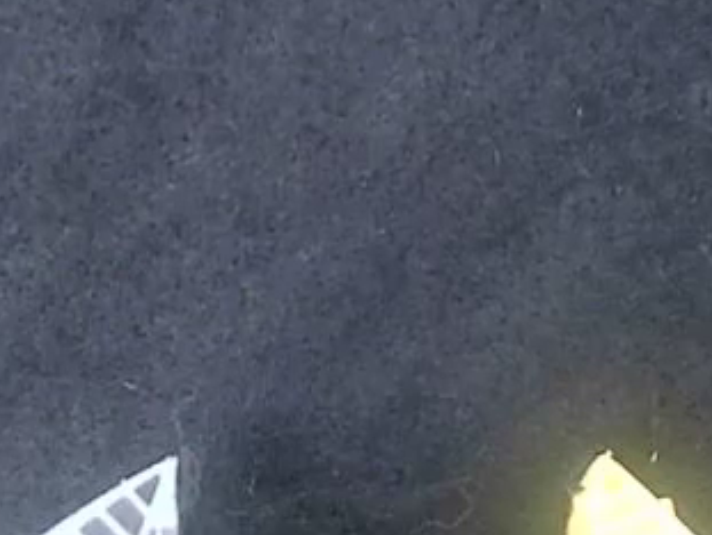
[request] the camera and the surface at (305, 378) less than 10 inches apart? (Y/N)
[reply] Y.
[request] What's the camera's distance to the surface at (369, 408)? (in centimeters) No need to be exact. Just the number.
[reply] 13
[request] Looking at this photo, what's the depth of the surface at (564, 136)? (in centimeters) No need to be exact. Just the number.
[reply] 13
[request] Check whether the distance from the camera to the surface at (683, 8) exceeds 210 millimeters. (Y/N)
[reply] N.
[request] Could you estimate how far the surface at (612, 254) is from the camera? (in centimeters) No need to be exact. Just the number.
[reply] 14
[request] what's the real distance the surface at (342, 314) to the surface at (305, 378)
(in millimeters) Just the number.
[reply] 9
